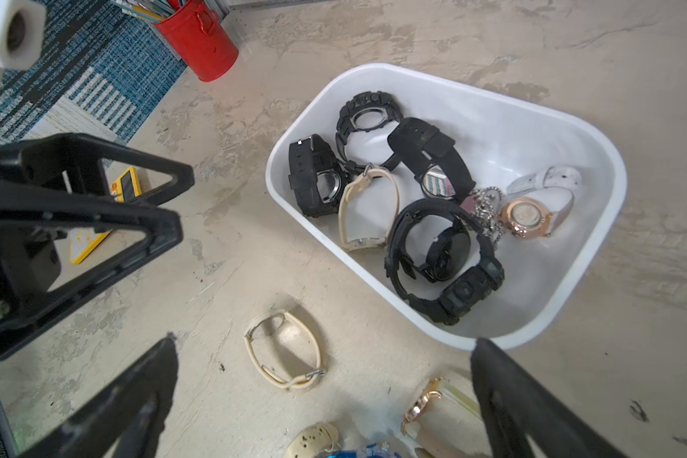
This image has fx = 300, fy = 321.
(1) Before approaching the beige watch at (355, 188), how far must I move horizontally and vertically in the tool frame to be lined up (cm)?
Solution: 3 centimeters to the right, 4 centimeters down
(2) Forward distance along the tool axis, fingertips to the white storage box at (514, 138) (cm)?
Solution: 17 centimeters
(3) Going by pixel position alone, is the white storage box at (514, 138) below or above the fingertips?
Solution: above
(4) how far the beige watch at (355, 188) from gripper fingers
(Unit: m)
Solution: 0.20 meters
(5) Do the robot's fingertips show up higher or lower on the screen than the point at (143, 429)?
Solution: higher
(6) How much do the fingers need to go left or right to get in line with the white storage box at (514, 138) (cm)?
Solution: 15 centimeters to the right
